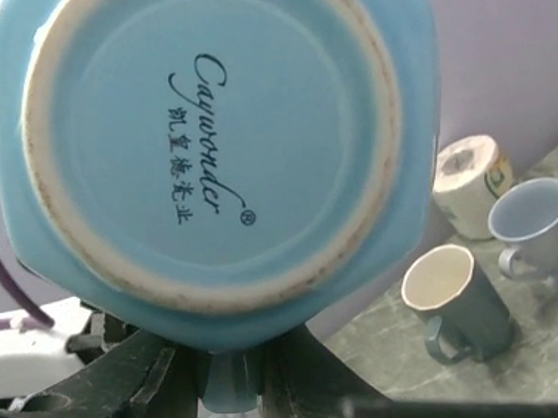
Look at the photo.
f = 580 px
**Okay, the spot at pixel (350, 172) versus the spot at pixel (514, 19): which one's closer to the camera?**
the spot at pixel (350, 172)

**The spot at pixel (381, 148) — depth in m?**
0.07 m

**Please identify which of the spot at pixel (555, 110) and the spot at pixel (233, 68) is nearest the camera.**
the spot at pixel (233, 68)

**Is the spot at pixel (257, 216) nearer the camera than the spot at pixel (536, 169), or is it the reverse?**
the spot at pixel (257, 216)

